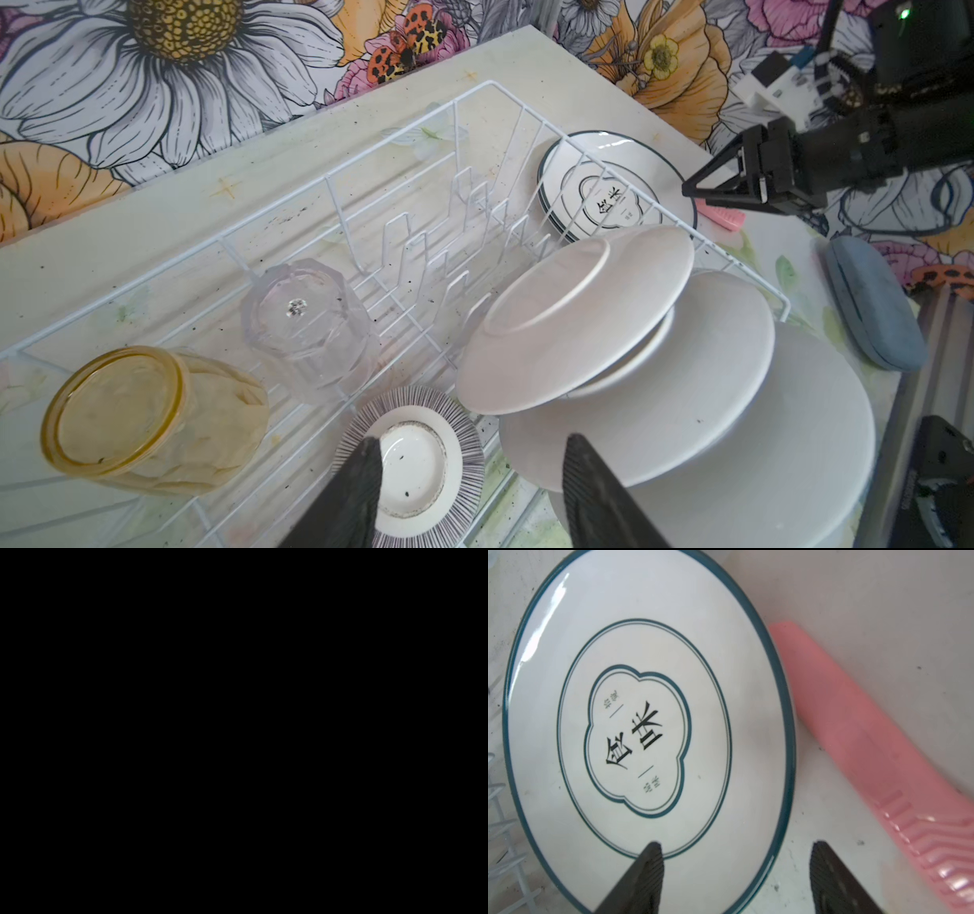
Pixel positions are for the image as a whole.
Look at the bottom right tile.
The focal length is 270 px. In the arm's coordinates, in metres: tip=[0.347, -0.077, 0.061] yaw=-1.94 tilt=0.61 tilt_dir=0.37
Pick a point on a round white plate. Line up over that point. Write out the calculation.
Round white plate: at (651, 651)
Going straight down, the gripper lands at: (756, 826)
Error right in the picture ≈ -0.065 m
Error up in the picture ≈ 0.077 m
Picture right, in the arm's axes = (cos(yaw), sin(yaw)) = (cos(-1.94), sin(-1.94)) = (-0.361, -0.933)
Picture up, in the arm's axes = (-sin(yaw), cos(yaw)) = (0.933, -0.361)
Move = error right × picture right + error up × picture up = -0.065 × (-0.361, -0.933) + 0.077 × (0.933, -0.361) = (0.095, 0.033) m
New position = tip + move = (0.347, -0.077) + (0.095, 0.033) = (0.442, -0.044) m
Distance to move = √(0.095² + 0.033²) = 0.101 m
Already lined up (within 0.02 m)? 0.101 ≥ 0.02, so no
